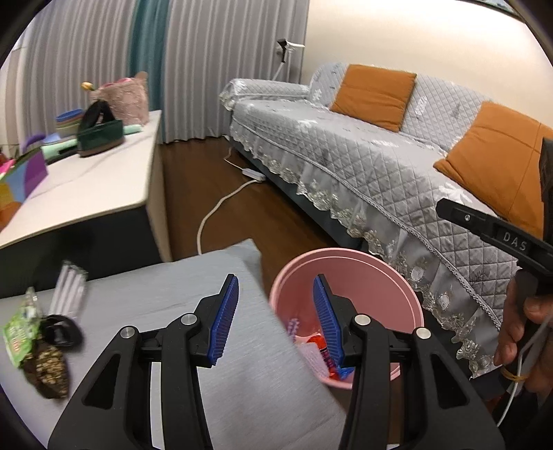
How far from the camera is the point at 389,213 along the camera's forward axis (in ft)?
1.621

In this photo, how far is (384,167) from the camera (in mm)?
486

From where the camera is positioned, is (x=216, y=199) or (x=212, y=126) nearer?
(x=216, y=199)

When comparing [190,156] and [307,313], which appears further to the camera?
[190,156]

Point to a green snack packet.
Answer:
(19,332)

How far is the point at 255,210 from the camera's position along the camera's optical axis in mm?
952

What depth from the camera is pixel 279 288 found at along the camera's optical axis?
303 mm

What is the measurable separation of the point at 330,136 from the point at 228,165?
2.909 ft

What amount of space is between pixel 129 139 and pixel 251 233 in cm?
55.3

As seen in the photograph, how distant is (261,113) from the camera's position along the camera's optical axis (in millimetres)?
995

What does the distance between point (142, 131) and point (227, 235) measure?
19.16 inches

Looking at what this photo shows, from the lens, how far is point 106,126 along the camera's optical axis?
35.3 cm

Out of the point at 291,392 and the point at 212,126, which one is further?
the point at 212,126

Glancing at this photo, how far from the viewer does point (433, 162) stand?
521mm

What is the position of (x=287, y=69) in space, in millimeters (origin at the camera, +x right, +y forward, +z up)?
(99, 1671, 1531)

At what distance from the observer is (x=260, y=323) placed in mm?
215

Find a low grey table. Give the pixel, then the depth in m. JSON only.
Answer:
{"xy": [180, 294], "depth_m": 0.227}

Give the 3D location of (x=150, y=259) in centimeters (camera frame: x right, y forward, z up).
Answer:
(-17.1, 24.9, -4.5)

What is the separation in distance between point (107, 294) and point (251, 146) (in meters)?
1.133

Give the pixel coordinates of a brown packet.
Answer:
[50,370]
